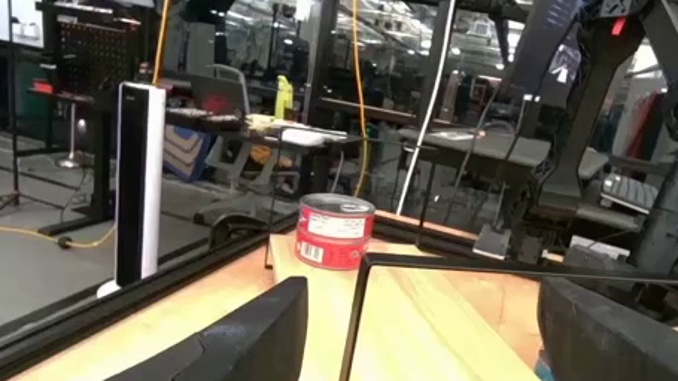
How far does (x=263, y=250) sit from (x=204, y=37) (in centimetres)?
339.4

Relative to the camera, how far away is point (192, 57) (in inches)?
147.88

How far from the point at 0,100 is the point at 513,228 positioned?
464.6 centimetres

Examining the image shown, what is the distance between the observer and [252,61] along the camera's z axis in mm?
3785

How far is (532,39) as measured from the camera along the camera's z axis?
39.48 inches

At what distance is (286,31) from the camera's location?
146.34 inches

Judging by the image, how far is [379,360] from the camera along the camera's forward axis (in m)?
0.36

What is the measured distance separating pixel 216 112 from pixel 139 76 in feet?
1.43

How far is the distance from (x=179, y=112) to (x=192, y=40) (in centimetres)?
164.6

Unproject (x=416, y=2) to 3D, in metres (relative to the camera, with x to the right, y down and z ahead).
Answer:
(0.562, -1.349, 3.502)

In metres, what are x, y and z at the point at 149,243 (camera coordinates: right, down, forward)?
(-0.805, 0.230, 2.127)

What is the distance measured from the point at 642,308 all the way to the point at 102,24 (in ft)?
8.12

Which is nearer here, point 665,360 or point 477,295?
point 665,360

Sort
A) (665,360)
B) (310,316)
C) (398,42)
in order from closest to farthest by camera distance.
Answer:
(665,360) < (310,316) < (398,42)

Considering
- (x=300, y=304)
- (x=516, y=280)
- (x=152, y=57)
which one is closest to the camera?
(x=300, y=304)

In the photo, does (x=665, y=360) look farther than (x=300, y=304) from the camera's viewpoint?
No

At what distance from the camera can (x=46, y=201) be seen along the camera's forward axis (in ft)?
10.43

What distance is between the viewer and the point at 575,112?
641 millimetres

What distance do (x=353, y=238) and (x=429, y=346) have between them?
16.3 cm

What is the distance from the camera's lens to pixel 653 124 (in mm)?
3234

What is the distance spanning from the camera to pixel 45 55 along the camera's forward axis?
2471mm

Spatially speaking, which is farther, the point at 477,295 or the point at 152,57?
the point at 152,57

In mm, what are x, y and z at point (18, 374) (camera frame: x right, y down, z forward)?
(-230, 133, 358)
